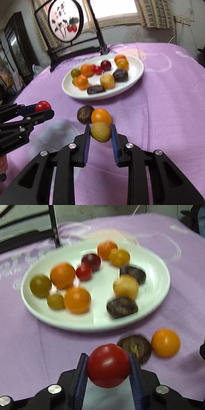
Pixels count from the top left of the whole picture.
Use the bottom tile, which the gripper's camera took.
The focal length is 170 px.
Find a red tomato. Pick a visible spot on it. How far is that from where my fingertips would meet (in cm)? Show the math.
Where the fingertips would meet: pixel (107, 358), depth ~ 13.1 cm
Red tomato: pixel (108, 365), depth ~ 10.1 cm
Ahead = object depth - fingertip depth = 10.1 - 13.1 = -3.0 cm
Right of the fingertips ~ 0.1 cm
Down from the fingertips ~ -0.3 cm
Total distance = sqrt(ahead**2 + right**2 + down**2) = sqrt((-3.0)**2 + 0.1**2 + (-0.3)**2) = 3.0 cm
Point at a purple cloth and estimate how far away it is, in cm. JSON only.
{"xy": [204, 294], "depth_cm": 27.0}
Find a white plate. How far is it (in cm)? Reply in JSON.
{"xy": [152, 261], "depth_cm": 31.6}
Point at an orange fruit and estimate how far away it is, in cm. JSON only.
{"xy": [165, 342], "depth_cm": 18.4}
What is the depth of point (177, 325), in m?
0.235
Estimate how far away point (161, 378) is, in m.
0.183
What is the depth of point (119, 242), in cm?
36.0
